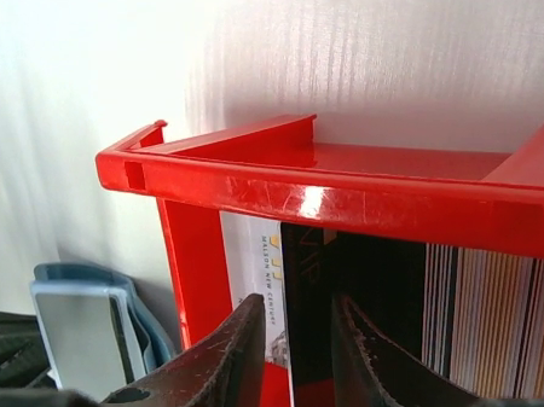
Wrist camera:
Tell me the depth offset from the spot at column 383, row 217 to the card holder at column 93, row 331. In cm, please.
Behind the spot at column 383, row 217, at a greater camera distance, sits the card holder at column 93, row 331, by 21.2 cm.
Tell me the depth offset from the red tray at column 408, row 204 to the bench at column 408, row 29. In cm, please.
Behind the red tray at column 408, row 204, at a greater camera distance, sits the bench at column 408, row 29, by 6.9 cm.
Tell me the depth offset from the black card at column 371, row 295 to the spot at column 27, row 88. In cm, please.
Behind the black card at column 371, row 295, at a greater camera distance, sits the spot at column 27, row 88, by 14.0 cm.
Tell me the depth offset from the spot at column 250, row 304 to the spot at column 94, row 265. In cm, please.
Behind the spot at column 250, row 304, at a greater camera distance, sits the spot at column 94, row 265, by 18.2 cm.
